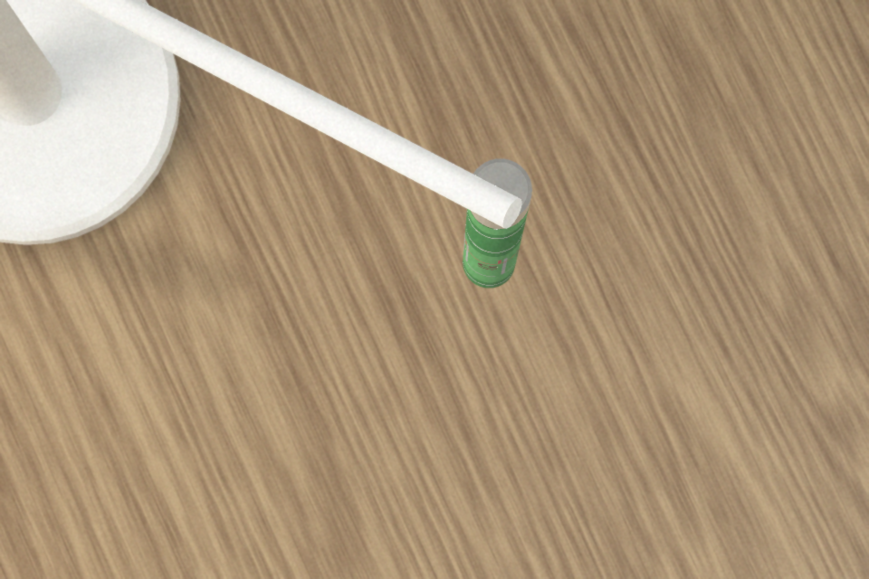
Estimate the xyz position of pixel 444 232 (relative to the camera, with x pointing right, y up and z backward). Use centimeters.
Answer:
(0.4, 2.0, -88.6)

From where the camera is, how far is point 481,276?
65.5cm

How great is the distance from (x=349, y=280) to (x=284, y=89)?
1.058ft

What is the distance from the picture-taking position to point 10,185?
0.87 meters

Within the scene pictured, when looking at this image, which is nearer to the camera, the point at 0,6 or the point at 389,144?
the point at 389,144

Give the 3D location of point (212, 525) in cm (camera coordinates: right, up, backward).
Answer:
(-7.7, -8.2, -87.3)

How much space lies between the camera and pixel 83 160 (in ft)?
2.87

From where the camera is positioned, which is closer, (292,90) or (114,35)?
(292,90)

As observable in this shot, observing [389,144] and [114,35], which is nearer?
[389,144]

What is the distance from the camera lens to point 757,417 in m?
0.88

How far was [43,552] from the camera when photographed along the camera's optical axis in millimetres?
872

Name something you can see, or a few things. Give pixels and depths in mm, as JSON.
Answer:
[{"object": "marker", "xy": [489, 237], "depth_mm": 587}]

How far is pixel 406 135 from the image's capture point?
89.1 cm

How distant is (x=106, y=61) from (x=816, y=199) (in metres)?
0.25

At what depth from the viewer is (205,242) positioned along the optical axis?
886 mm

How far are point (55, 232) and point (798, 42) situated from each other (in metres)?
0.27

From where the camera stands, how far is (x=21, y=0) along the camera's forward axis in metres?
0.88

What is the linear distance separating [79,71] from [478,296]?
0.525 ft
